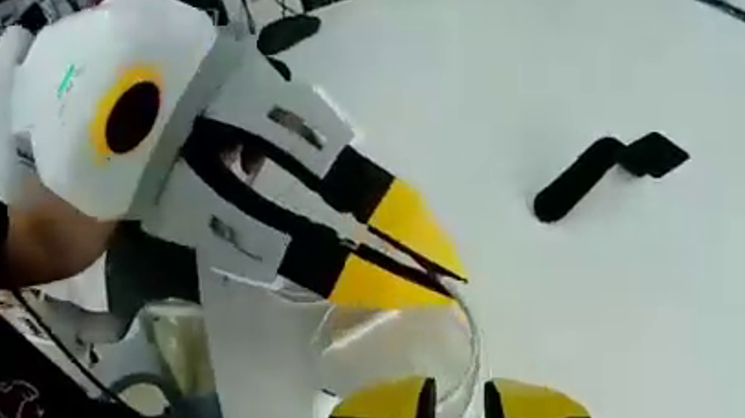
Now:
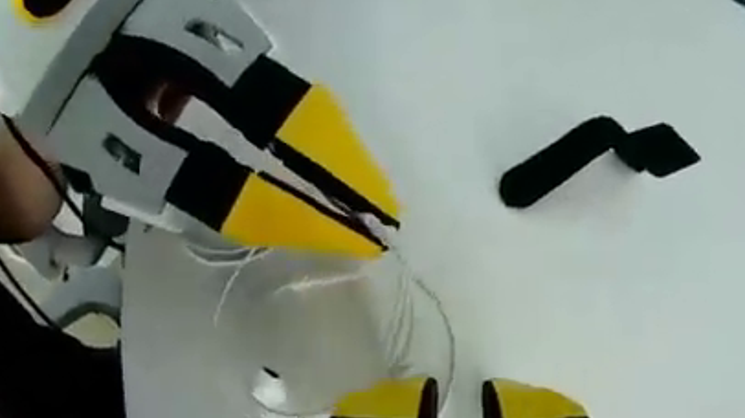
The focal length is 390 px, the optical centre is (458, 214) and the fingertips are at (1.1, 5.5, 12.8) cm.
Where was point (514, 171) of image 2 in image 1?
[544, 192]
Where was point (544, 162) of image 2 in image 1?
[564, 183]
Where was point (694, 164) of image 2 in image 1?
[685, 162]
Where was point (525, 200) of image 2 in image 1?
[555, 215]
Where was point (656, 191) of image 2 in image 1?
[658, 194]
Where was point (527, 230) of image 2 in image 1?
[556, 244]
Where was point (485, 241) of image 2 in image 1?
[521, 259]
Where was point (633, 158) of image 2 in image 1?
[635, 167]
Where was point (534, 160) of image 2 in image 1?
[558, 182]
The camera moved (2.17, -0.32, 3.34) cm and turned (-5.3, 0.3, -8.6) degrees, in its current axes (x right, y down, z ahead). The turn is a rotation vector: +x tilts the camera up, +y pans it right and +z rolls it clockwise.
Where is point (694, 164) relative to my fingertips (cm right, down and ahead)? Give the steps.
In image 1: (685, 162)
Lens distortion: too large to triangulate
Estimated depth: about 20.3 cm
Right of the camera: about 14.3 cm
Down from the camera: about -3.0 cm
Offset = (right, down, depth) - fingertips = (14.3, -3.0, 20.3) - (1.1, 5.5, 12.8) = (13.2, -8.5, 7.5) cm
Between the fingers? no
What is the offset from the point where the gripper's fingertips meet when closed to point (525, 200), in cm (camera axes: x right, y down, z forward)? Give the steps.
In image 1: (555, 215)
Lens distortion: small
Without the rotation = (555, 215) rotated by (5.3, -0.3, 8.6) degrees = (555, 193)
Shift in x = 555 - 525 = 30 px
Pixels from centre = 555 - 458 = 97 px
Depth = (focal length * move right - pixels from centre * move ahead) / shift = (390 * 2.17 - 97 * 3.34) / 30 = (846.3 - 323.98) / 30 = 522.32 / 30 = 17.4 cm
Right of the camera = (x - centre x) * depth / focal length = (525 - 458) * 17.4 / 390 = 3.0 cm
Down from the camera = (y - centre y) * depth / focal length = (200 - 214) * 17.4 / 390 = -0.6 cm
Offset = (right, down, depth) - fingertips = (3.0, -0.6, 17.4) - (1.1, 5.5, 12.8) = (1.9, -6.1, 4.6) cm
Between the fingers? no
